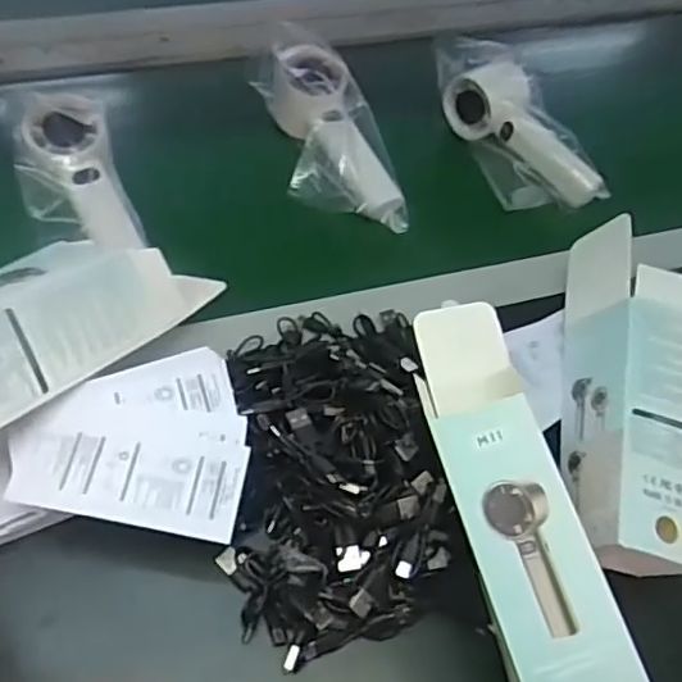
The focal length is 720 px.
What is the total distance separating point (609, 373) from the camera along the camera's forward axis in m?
0.451

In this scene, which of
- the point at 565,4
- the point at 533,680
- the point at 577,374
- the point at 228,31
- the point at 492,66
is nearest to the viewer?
the point at 533,680

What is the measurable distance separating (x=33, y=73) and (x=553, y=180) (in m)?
0.471

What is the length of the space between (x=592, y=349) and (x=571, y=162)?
8.32 inches

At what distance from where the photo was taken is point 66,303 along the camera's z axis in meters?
0.400

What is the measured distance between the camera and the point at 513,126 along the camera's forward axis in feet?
2.087

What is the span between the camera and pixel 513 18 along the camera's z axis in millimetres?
855

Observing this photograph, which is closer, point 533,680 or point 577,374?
point 533,680

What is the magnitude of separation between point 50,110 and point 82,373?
240 mm

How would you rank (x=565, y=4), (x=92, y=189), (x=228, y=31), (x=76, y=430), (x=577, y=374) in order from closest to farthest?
(x=76, y=430) → (x=577, y=374) → (x=92, y=189) → (x=228, y=31) → (x=565, y=4)

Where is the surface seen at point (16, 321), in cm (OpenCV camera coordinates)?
(-17.0, -1.0, 37.4)

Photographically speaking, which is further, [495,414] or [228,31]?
[228,31]

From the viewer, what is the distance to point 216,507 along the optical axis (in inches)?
15.28

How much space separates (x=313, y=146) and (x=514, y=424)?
0.313 m

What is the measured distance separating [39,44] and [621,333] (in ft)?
1.857

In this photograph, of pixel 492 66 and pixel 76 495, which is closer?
pixel 76 495

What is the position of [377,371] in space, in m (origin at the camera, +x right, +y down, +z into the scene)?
(0.024, 0.020, 0.479)

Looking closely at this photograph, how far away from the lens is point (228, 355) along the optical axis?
48.8 cm

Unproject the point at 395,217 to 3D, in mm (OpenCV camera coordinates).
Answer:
(45, -101, 587)

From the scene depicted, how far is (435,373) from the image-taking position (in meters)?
0.444

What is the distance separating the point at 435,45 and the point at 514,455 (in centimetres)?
43.5

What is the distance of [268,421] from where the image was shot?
415mm

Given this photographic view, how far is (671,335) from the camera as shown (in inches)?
17.92
